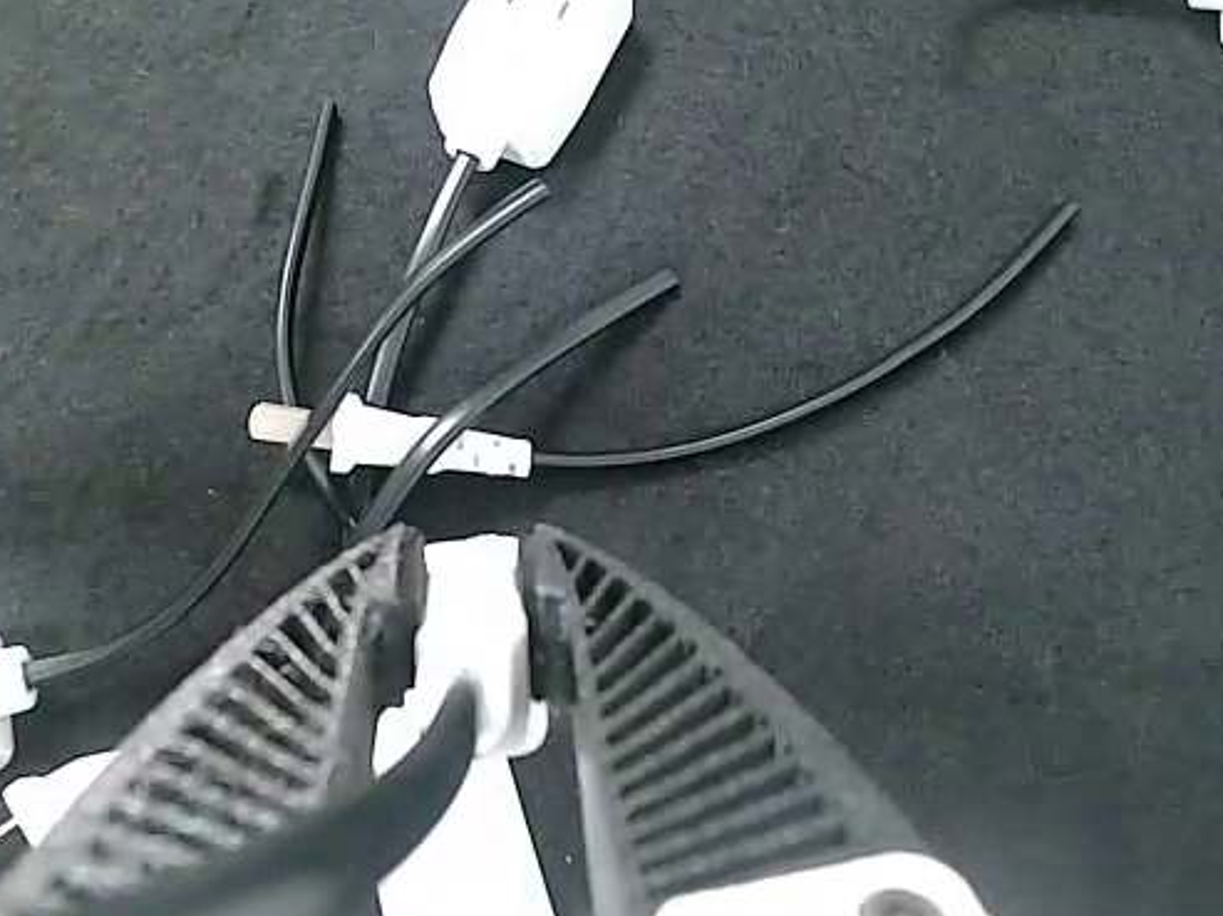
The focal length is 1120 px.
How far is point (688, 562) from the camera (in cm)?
21.4
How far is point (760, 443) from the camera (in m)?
0.222
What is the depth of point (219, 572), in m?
0.216
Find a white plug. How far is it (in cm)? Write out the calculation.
Location: (542, 28)
Edge pixels: (463, 12), (596, 84)
Size in pixels = √((596 - 463)² + (84 - 12)²) = 151 px
True size ≈ 3.3 cm
Distance from the camera = focal length × true size / size in pixels = 1120 × 3.3 / 151 = 24.5 cm
